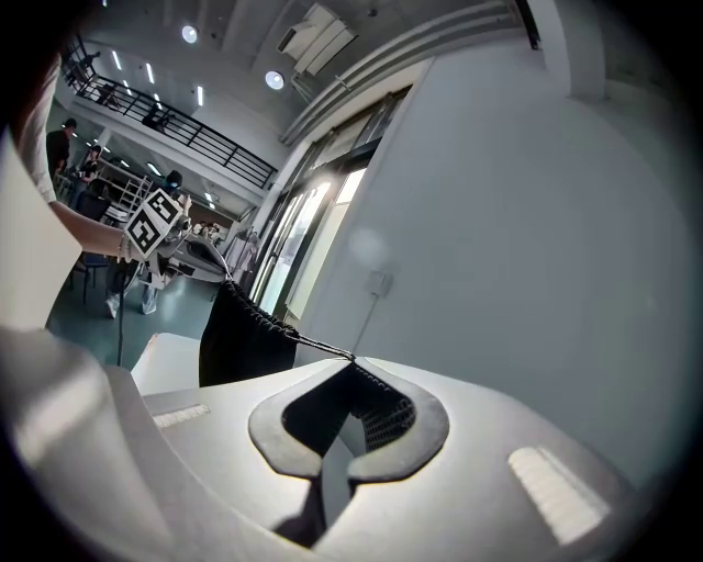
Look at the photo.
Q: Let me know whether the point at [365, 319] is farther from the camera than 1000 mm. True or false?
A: False.
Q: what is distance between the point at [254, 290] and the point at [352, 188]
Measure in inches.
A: About 94.8 in, straight-line.
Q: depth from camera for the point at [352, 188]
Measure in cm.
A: 171.5 cm, roughly.
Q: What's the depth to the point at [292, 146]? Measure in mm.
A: Close to 4472 mm.
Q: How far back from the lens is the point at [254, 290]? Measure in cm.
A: Somewhere near 275.6 cm.
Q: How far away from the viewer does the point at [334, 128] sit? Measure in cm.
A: Its depth is about 336.8 cm.
